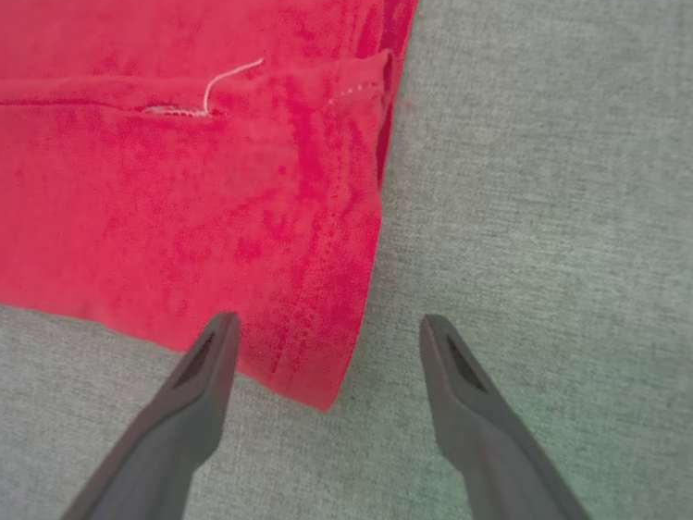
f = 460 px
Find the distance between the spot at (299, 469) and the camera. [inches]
5.3
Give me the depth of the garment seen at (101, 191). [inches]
5.7
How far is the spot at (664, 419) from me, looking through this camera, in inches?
4.7
